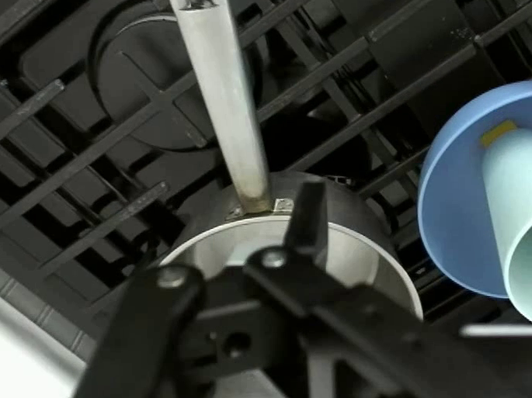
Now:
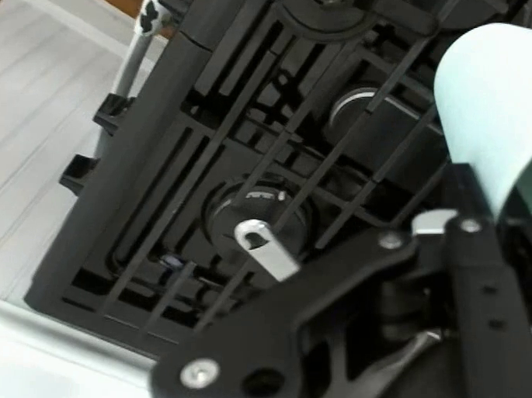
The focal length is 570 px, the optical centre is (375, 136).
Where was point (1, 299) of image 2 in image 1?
out of view
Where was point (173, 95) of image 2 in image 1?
out of view
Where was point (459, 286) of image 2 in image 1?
on the gripper
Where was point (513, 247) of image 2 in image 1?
on the gripper
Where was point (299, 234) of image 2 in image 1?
hidden
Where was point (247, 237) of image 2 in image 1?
out of view
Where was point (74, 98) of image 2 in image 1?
out of view
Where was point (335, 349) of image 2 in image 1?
on the gripper
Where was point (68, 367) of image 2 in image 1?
out of view
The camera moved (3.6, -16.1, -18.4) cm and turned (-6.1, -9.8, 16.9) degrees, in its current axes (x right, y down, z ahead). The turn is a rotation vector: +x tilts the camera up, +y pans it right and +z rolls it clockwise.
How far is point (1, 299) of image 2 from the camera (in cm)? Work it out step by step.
In image 1: out of view, so can't triangulate
Depth by eye ≈ 70.9 cm
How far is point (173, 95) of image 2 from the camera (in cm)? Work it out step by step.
In image 1: out of view, so can't triangulate
Depth by eye ≈ 51.8 cm
